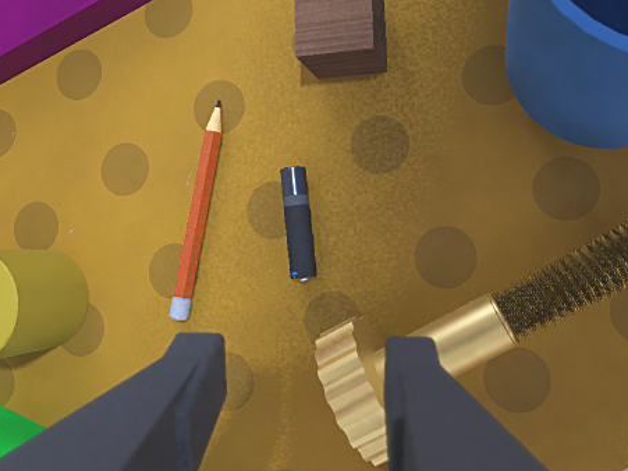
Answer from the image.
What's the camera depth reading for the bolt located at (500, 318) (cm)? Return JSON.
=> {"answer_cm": 18.6}
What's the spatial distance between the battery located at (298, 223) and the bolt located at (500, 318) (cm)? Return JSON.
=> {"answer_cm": 8.5}
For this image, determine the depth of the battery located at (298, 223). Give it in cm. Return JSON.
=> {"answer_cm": 23.2}
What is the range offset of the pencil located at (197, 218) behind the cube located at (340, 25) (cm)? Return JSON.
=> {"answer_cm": 3.8}
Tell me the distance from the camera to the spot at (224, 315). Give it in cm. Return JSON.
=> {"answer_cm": 25.1}
